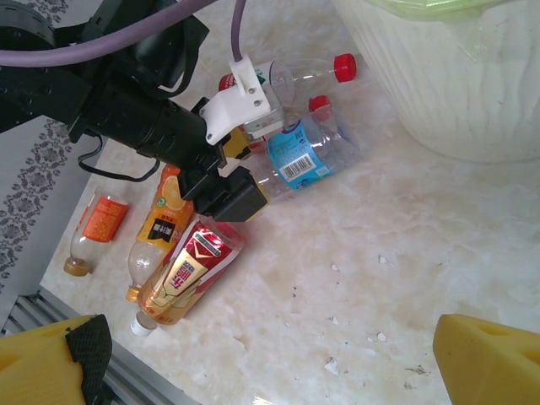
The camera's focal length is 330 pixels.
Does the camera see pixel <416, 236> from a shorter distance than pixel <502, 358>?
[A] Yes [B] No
[B] No
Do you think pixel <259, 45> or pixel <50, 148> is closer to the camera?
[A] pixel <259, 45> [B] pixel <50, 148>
[A] pixel <259, 45>
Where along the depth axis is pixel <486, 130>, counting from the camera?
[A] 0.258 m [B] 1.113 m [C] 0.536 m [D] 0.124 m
[A] 0.258 m
